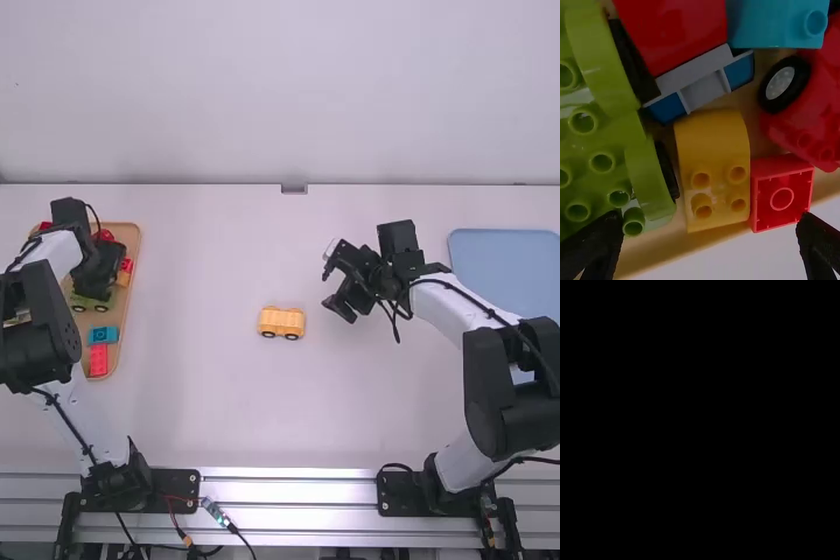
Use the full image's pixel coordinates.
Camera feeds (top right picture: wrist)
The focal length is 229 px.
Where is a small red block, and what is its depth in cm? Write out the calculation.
Position in the image: (782, 194)
Opposite edges: (781, 226), (783, 156)
Apparent size = √((783 − 781)² + (226 − 156)²) = 70 px
True size ≈ 3.7 cm
Distance = focal length × true size ÷ apparent size = 229 × 3.7 ÷ 70 = 12.1 cm
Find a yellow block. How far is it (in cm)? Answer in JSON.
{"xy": [713, 169], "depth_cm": 10.1}
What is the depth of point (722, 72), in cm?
9.1
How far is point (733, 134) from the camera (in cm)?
10.1
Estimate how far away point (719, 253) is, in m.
0.147
